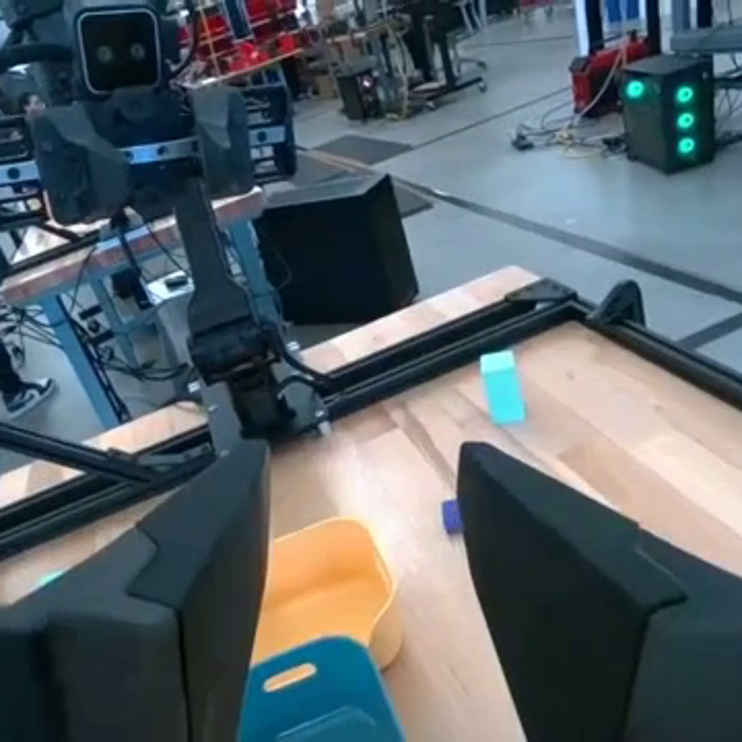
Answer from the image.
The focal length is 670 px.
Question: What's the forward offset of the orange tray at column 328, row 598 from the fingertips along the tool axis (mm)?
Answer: About 308 millimeters

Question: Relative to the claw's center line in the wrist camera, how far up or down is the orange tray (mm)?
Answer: Down: 283 millimeters

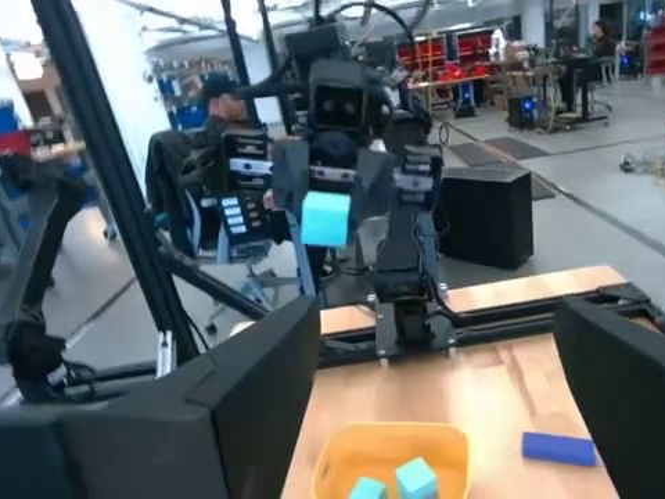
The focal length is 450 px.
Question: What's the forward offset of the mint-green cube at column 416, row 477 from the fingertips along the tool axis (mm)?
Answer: About 219 millimeters

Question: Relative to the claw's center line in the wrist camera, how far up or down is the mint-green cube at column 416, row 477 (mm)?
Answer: Down: 295 millimeters

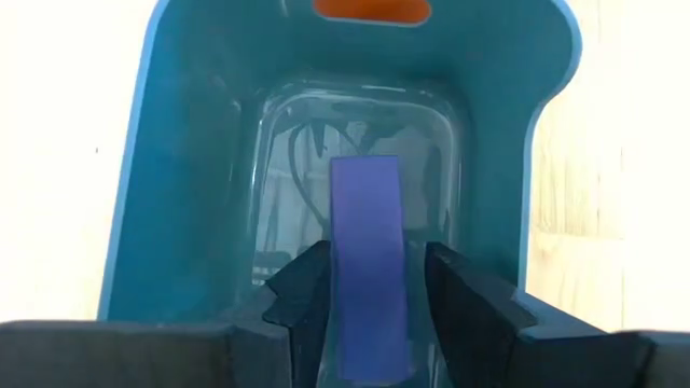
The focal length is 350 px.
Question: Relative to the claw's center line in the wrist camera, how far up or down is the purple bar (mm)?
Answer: Down: 21 millimeters

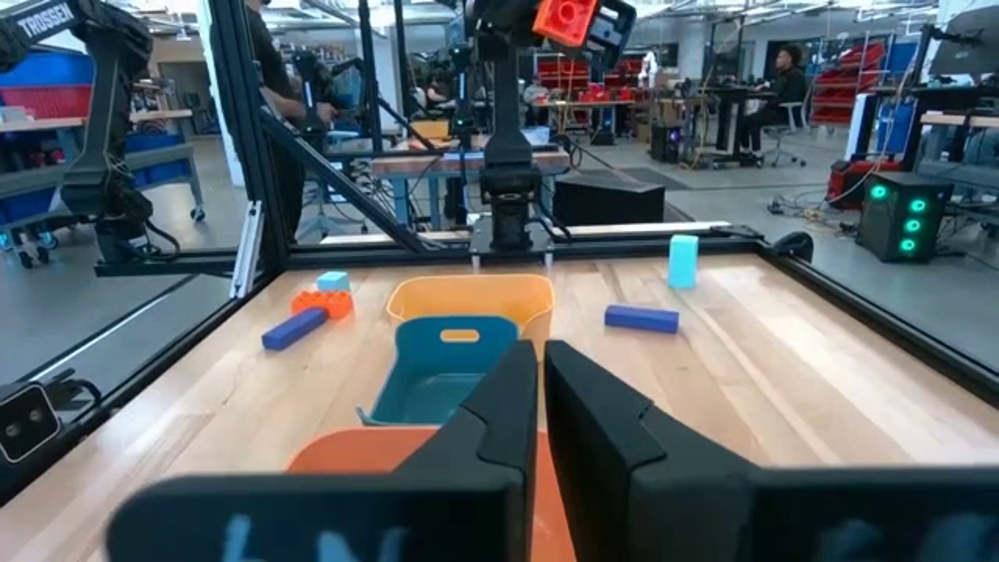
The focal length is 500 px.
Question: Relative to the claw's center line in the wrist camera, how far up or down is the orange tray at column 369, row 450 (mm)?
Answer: Down: 138 millimeters

